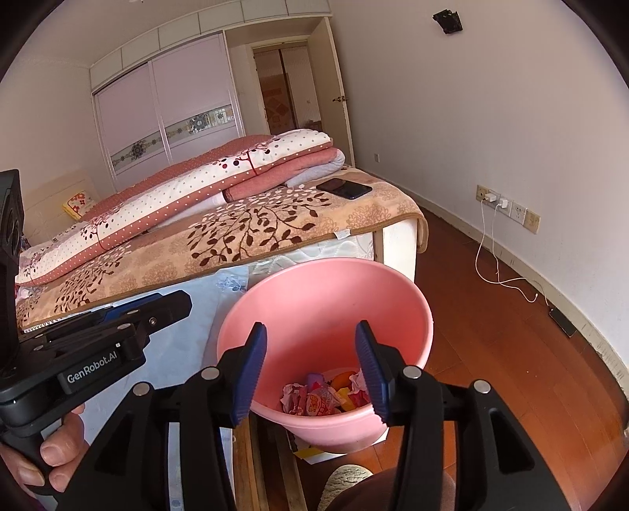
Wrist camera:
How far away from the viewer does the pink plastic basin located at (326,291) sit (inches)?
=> 14 in
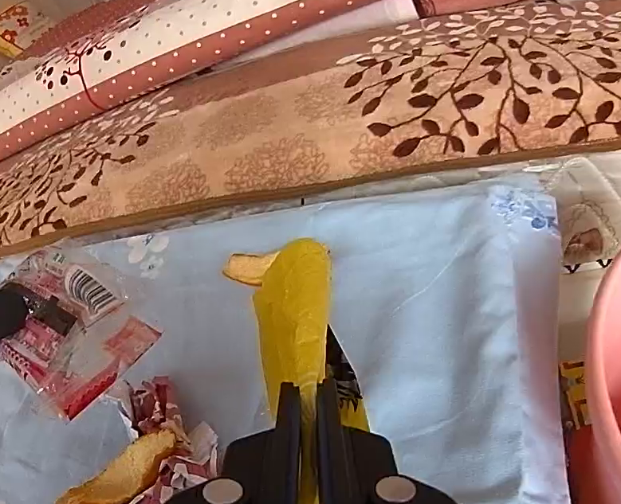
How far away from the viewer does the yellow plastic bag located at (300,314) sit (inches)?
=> 5 in
